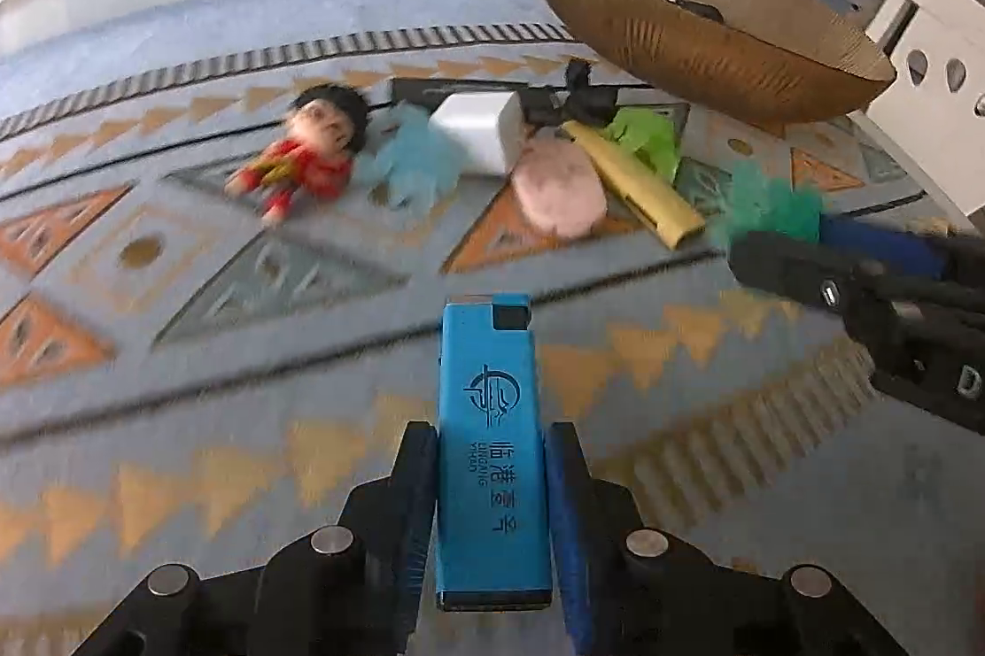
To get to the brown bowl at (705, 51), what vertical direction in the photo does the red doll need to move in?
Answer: up
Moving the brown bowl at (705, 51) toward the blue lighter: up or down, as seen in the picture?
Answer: down
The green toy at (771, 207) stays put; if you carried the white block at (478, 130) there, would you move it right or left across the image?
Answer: right
